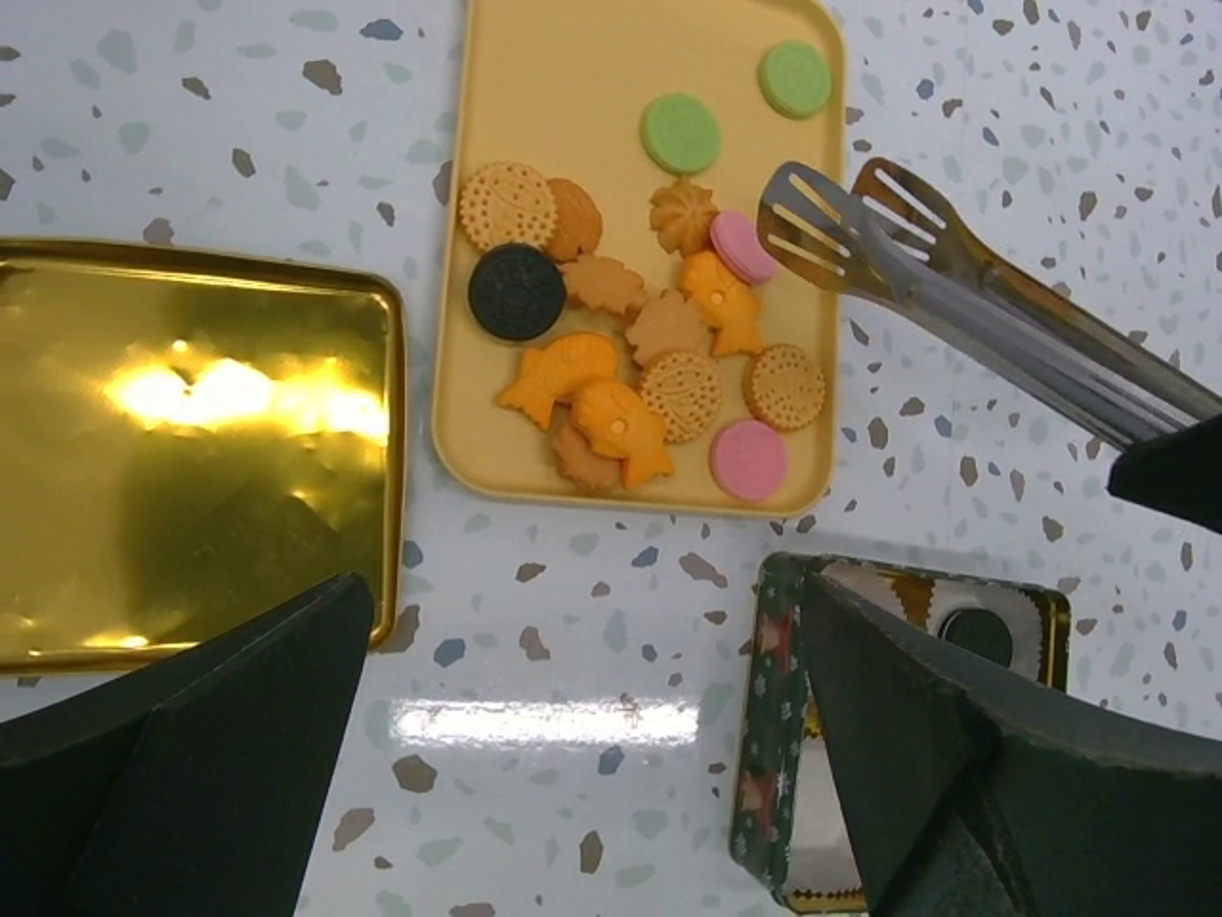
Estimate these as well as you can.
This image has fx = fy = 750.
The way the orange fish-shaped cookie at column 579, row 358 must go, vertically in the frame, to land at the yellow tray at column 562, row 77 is up.
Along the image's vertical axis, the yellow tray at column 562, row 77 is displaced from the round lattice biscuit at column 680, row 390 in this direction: up.
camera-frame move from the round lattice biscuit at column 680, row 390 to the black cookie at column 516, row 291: 80 millimetres to the left, 45 millimetres up and 28 millimetres back
